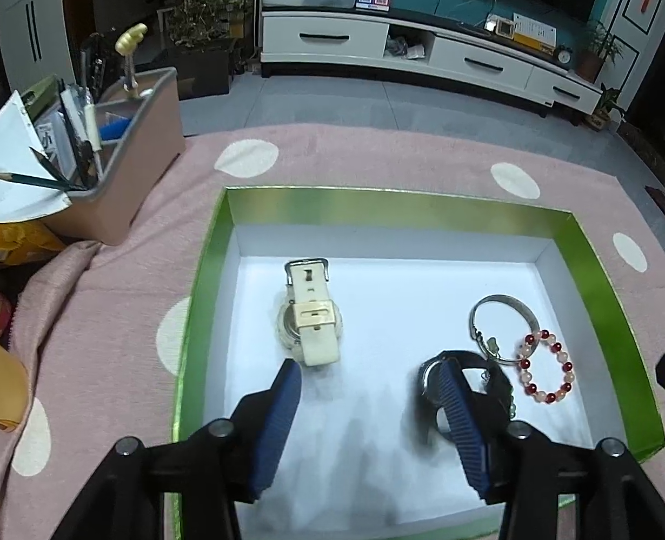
[request] How much distance separates the camera from point 113,132? Use cm.
[reply] about 26.6 cm
[request] How far back is the pen holder @ 136,174 relative to the cream watch @ 310,317, as seen by the camera? Use cm.
[reply] about 9.7 cm
[request] Which object, point 416,236 or the pink dotted cloth @ 368,154, has more distance to the camera?
[reply] the pink dotted cloth @ 368,154
